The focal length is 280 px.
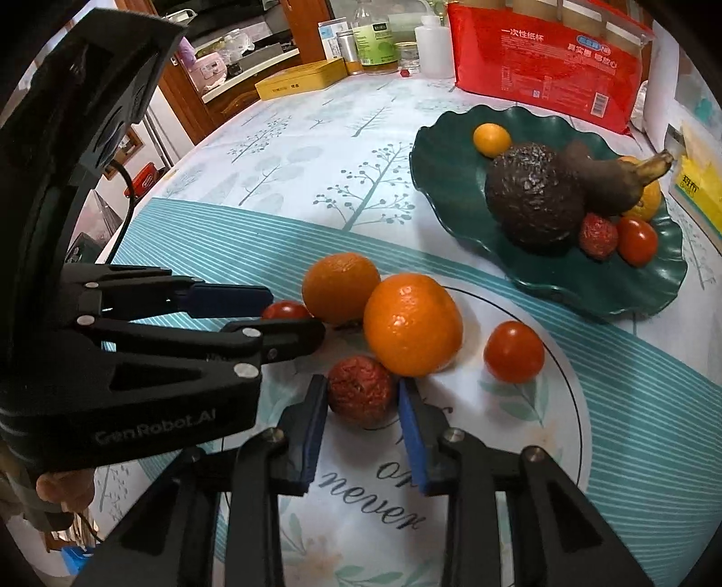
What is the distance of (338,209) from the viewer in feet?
0.656

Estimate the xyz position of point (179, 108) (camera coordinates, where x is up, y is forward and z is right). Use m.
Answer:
(0.873, 0.746, -0.788)

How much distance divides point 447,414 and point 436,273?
0.260ft

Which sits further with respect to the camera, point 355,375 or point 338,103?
point 338,103

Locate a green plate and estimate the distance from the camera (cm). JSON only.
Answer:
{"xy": [456, 136], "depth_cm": 19.7}

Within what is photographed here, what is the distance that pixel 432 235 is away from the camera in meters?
0.170

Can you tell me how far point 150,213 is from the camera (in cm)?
30.7

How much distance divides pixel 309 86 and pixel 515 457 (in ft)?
1.980

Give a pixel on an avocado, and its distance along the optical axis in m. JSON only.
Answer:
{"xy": [535, 199], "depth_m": 0.107}

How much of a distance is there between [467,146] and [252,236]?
19.9 centimetres

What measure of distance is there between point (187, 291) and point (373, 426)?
0.114 metres

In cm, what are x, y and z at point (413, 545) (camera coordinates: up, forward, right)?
(-10.8, 9.1, 2.4)

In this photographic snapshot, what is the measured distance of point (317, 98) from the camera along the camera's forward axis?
0.366m

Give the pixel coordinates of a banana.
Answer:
(605, 181)

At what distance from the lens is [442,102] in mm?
277

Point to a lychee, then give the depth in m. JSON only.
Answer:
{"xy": [361, 391], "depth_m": 0.108}

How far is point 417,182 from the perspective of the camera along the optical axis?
15.9 cm

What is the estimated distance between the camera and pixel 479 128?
18.0cm

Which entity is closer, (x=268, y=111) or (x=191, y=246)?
(x=191, y=246)

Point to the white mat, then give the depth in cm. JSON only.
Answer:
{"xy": [489, 414], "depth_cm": 11.4}

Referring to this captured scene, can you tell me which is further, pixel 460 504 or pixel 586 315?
pixel 586 315

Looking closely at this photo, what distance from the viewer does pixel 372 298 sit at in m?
0.119
